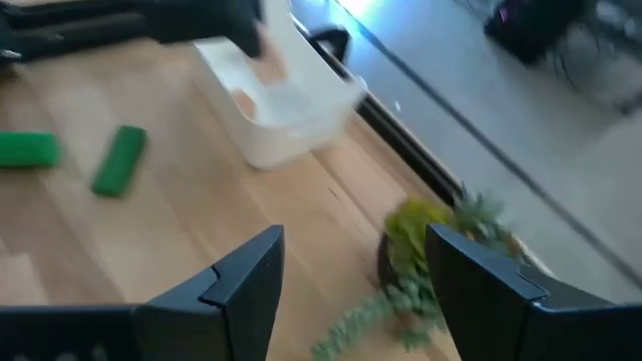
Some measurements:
What advance is still needed to bring the fingertips level with the white bin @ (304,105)? Roughly is fine.
33 centimetres forward.

How far is it, along the gripper's heading, from the fingertips to the green block @ (114,174)? Roughly is fine.
About 19 centimetres.

Is the white bin sitting left or right of the fingertips?
The white bin? left.

Sideways move to line up with the green block @ (114,174), please. Roughly is fine.
Best guess: 21 centimetres to the left.

